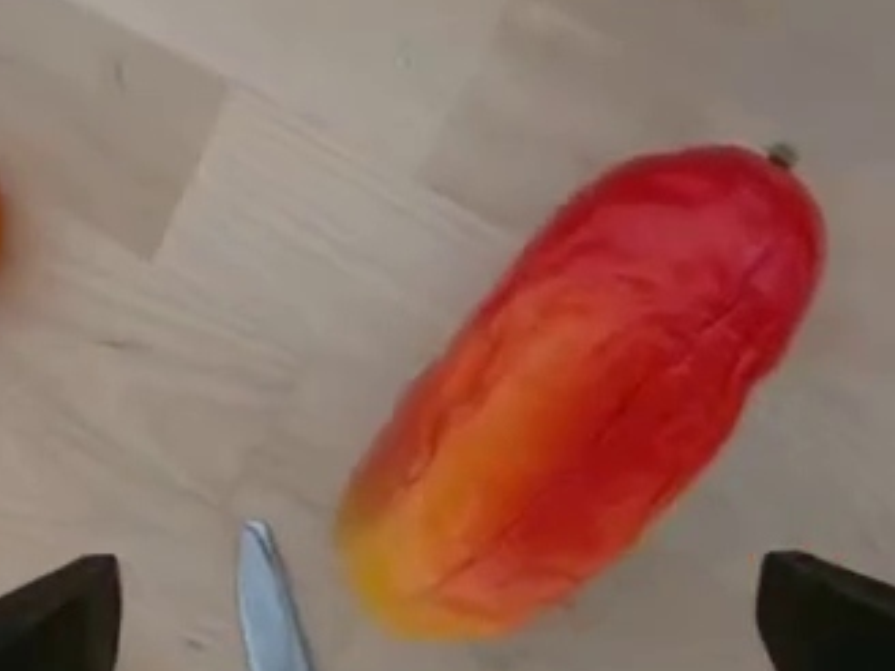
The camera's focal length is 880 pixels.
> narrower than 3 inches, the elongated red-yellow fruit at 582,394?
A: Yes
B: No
A
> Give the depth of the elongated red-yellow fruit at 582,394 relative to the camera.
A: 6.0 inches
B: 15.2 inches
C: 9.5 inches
A
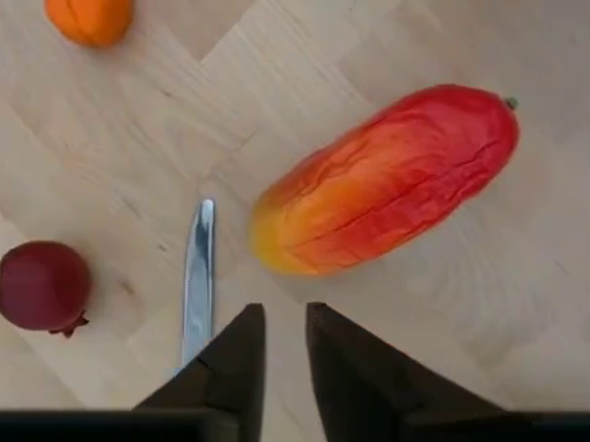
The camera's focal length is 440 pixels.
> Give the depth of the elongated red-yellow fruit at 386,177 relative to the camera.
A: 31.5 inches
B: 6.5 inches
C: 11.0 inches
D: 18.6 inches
B
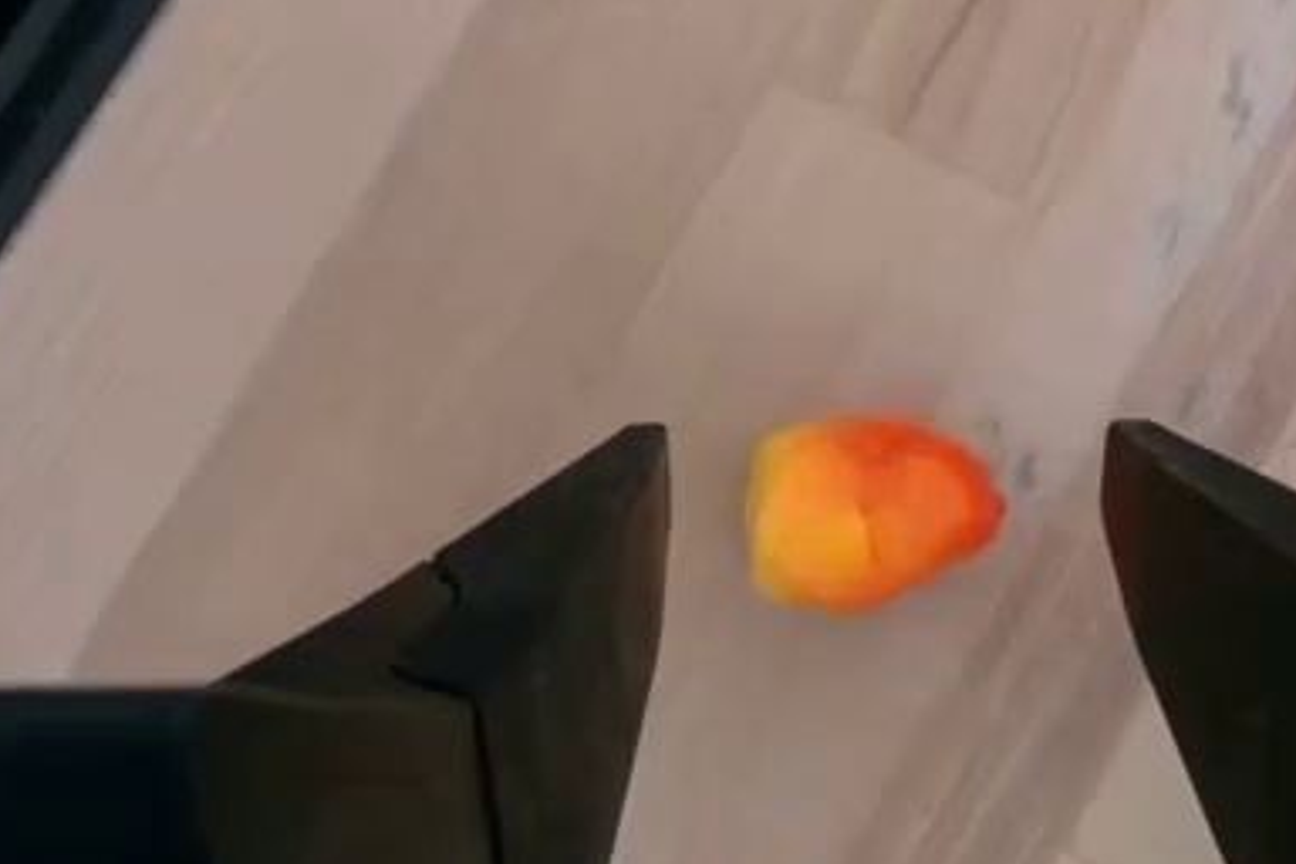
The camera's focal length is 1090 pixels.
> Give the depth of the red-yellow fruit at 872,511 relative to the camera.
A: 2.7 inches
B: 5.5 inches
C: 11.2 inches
B
